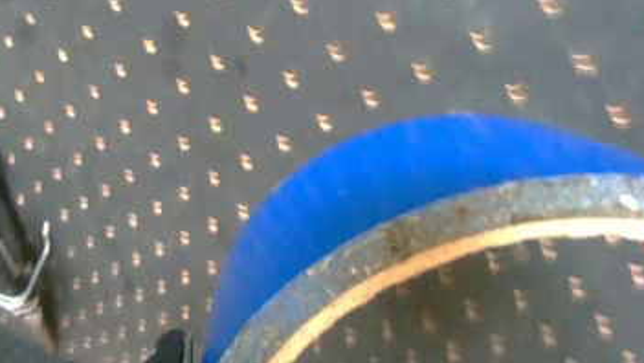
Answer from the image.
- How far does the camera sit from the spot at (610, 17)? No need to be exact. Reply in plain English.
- Looks like 17cm.
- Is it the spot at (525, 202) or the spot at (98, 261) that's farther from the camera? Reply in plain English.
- The spot at (98, 261) lies farther out.
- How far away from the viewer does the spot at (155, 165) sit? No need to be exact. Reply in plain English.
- About 25cm.
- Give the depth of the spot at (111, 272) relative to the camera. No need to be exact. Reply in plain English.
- Approximately 32cm.
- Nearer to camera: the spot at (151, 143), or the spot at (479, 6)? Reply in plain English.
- The spot at (479, 6), by the look of it.
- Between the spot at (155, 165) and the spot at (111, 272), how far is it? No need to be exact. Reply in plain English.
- My estimate is 9cm.
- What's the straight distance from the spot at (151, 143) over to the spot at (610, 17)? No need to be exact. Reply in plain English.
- About 17cm.
